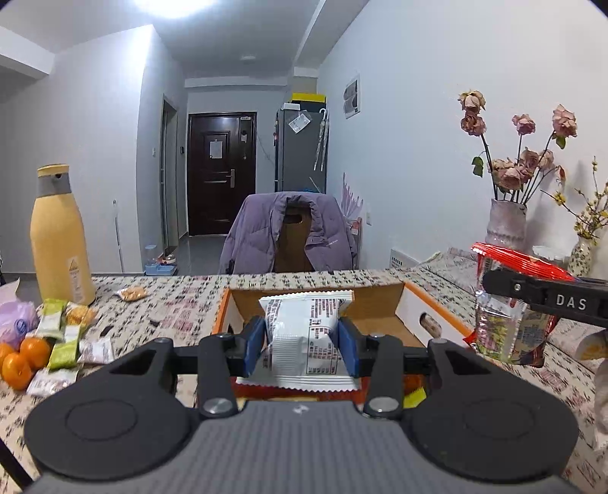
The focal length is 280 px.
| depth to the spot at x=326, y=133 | 297.7 cm |
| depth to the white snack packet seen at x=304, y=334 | 12.7 cm |
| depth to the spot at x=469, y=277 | 69.2 cm |
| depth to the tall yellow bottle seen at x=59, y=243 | 40.9 cm |
